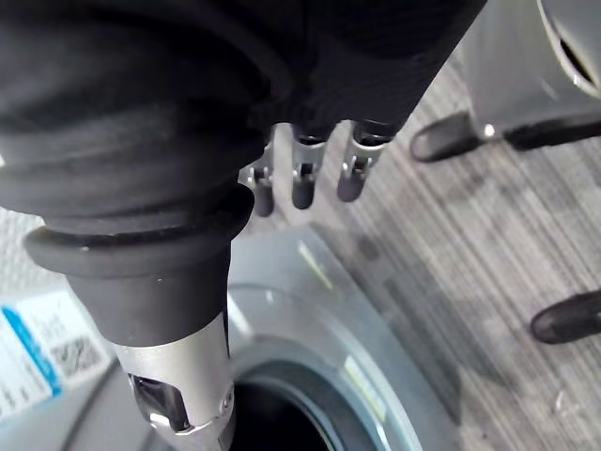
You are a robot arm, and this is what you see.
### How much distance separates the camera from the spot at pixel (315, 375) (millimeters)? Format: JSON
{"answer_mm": 341}

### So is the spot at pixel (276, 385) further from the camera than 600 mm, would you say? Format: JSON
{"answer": false}

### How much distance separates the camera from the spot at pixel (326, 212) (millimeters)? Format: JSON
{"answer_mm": 634}

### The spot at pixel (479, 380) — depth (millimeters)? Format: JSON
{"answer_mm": 566}

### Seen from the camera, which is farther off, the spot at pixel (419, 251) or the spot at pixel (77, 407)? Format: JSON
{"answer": "spot at pixel (419, 251)"}

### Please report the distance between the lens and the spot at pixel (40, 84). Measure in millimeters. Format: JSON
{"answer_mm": 34}

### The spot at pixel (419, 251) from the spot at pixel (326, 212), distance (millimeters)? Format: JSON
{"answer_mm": 208}

